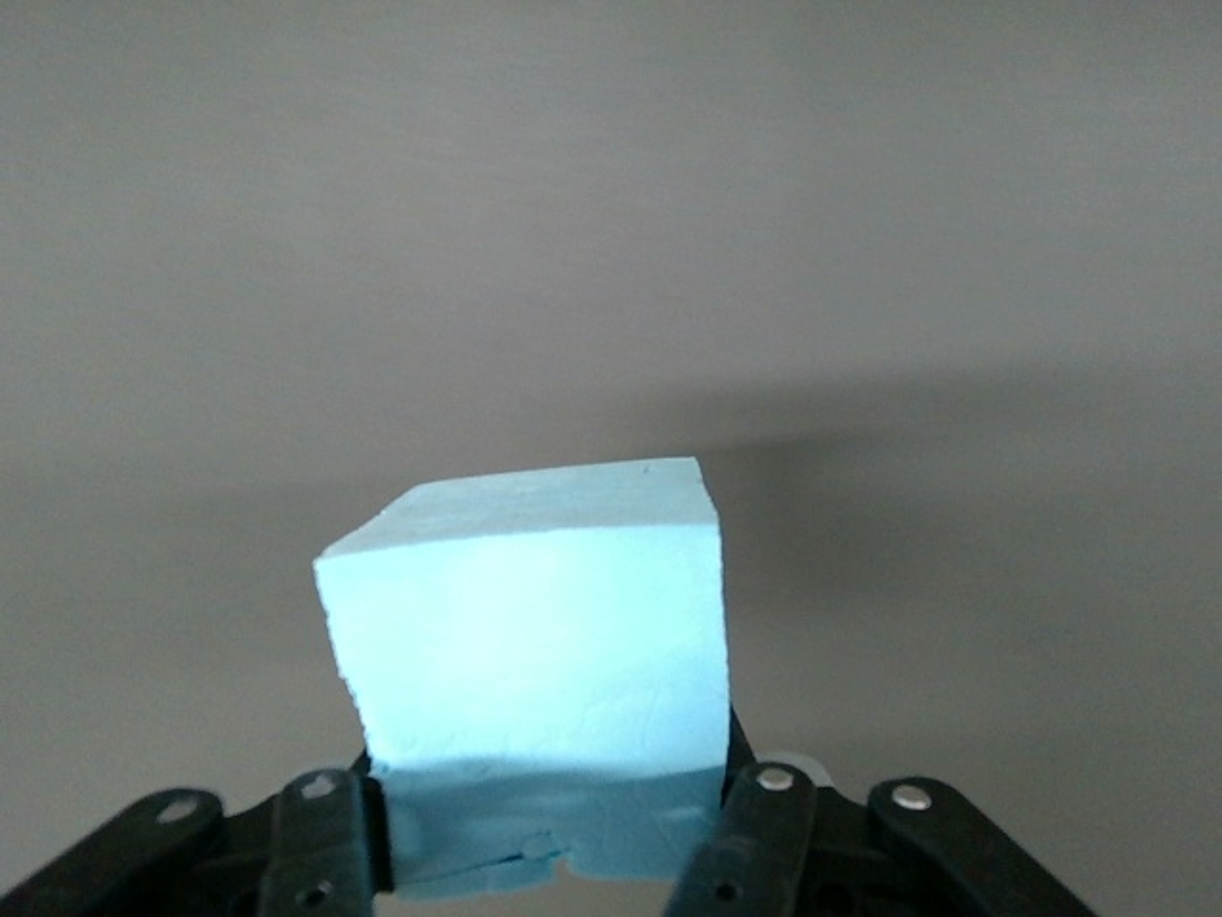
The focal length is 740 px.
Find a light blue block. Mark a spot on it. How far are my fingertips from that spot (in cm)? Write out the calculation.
Where the fingertips would meet: pixel (570, 746), depth ≈ 16.4 cm
Light blue block: pixel (527, 621), depth ≈ 11.7 cm
Ahead = object depth - fingertip depth = 11.7 - 16.4 = -4.7 cm
Right of the fingertips ≈ -0.4 cm
Down from the fingertips ≈ -3.8 cm
Distance = sqrt(ahead^2 + right^2 + down^2) = sqrt((-4.7)^2 + (-0.4)^2 + (-3.8)^2) = 6.1 cm
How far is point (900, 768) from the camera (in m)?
0.383
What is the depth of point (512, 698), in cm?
11.9
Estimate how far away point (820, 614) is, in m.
0.363
